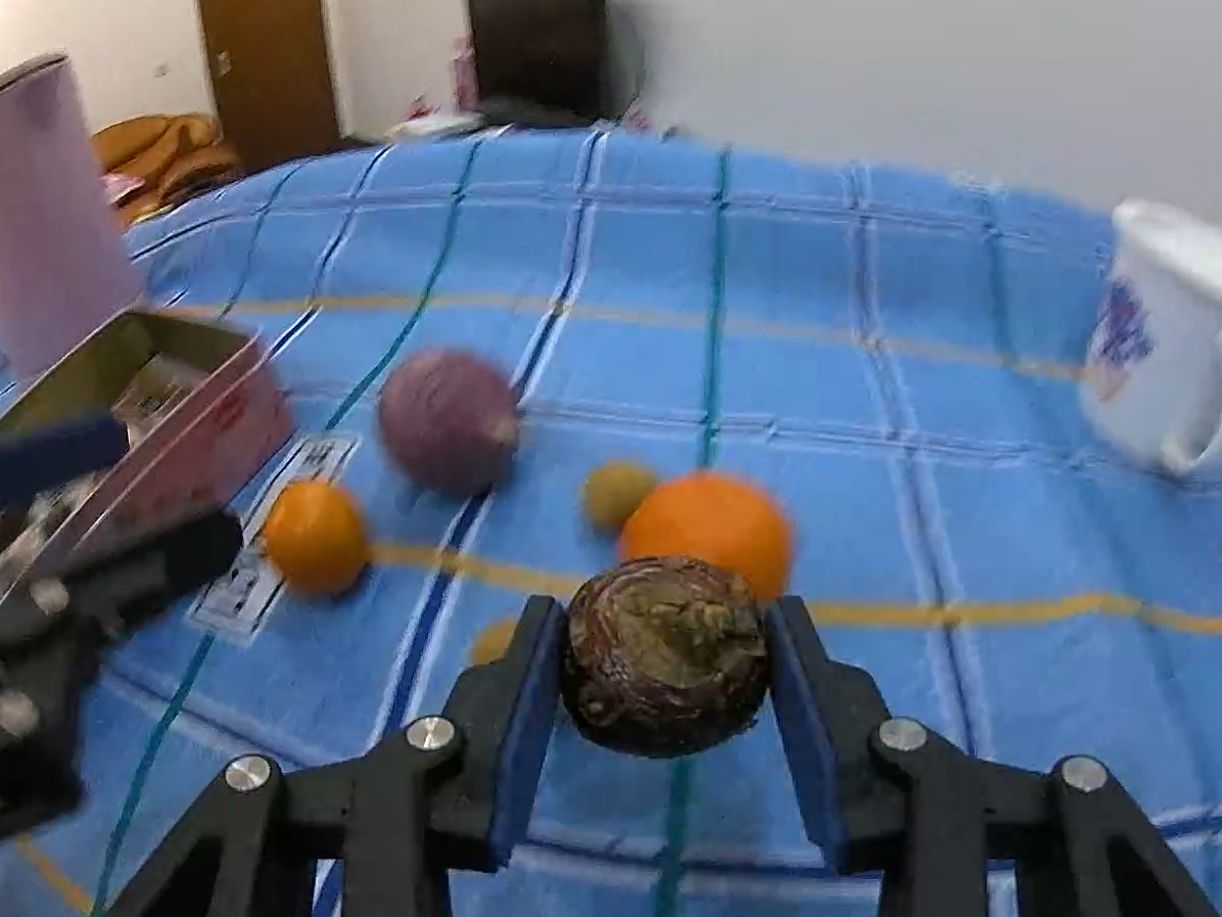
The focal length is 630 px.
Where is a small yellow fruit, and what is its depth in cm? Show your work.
Position in the image: (621, 484)
Edge pixels: (589, 521), (637, 462)
Apparent size = sqrt((637 - 589)^2 + (521 - 462)^2) = 76 px
Physical size ≈ 2.4 cm
Depth = focal length * physical size / apparent size = 630 * 2.4 / 76 = 19.9 cm
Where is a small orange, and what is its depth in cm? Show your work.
Position in the image: (712, 516)
Edge pixels: (640, 506), (792, 552)
Apparent size = sqrt((792 - 640)^2 + (552 - 506)^2) = 159 px
Physical size ≈ 4.3 cm
Depth = focal length * physical size / apparent size = 630 * 4.3 / 159 = 17.0 cm
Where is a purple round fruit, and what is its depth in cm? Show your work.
Position in the image: (451, 419)
Edge pixels: (449, 349), (449, 493)
Apparent size = 493 - 349 = 144 px
Physical size ≈ 4.7 cm
Depth = focal length * physical size / apparent size = 630 * 4.7 / 144 = 20.6 cm
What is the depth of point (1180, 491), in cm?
21.0
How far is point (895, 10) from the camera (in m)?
0.977
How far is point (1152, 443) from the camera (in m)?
0.217
